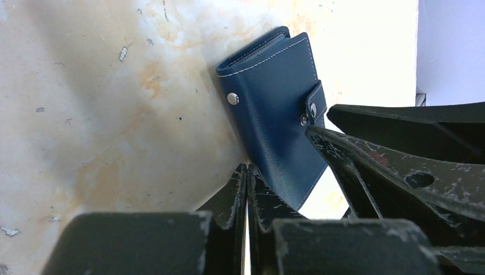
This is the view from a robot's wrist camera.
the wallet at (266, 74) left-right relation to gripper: right
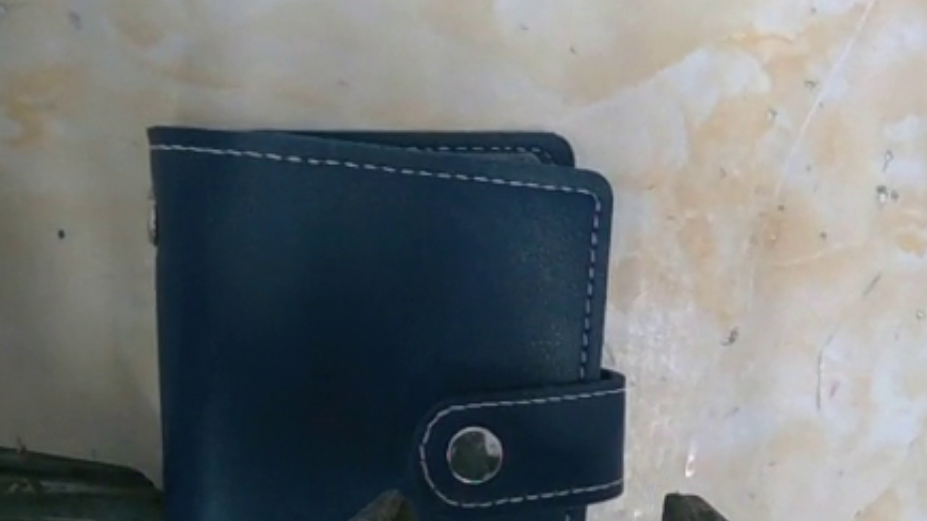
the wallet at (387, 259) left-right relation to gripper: left
